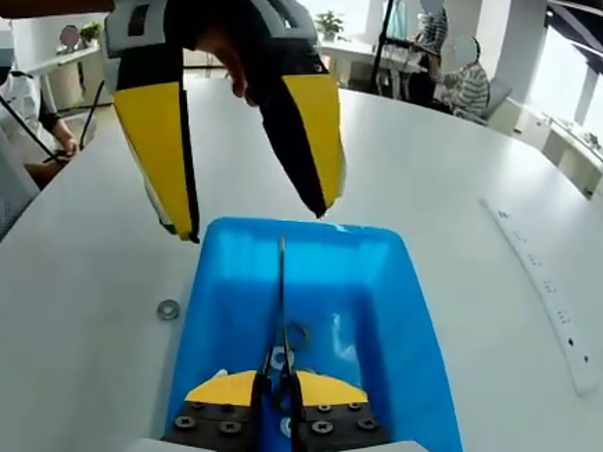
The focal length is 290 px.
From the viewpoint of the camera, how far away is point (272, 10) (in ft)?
0.329

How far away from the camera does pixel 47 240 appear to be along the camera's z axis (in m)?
0.197

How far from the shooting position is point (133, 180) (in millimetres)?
281

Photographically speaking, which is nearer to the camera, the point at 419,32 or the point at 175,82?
the point at 175,82

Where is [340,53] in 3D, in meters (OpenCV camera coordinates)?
(0.309, -1.287, 1.903)

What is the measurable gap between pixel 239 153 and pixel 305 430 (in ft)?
1.082

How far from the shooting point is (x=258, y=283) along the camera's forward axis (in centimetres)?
19.7

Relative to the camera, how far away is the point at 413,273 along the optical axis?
158 mm

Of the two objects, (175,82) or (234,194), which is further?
(234,194)

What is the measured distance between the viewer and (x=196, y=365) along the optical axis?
12.2 centimetres

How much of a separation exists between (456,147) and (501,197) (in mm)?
167

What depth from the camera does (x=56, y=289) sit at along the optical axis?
16.4 cm

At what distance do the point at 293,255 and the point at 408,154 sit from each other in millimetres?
322

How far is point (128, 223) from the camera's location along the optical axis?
9.07 inches

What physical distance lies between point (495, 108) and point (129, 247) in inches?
83.60

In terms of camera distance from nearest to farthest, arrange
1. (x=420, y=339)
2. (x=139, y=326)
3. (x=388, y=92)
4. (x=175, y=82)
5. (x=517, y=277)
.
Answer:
(x=175, y=82) < (x=420, y=339) < (x=139, y=326) < (x=517, y=277) < (x=388, y=92)

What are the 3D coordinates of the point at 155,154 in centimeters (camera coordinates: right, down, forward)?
(-3.9, -2.0, 7.0)
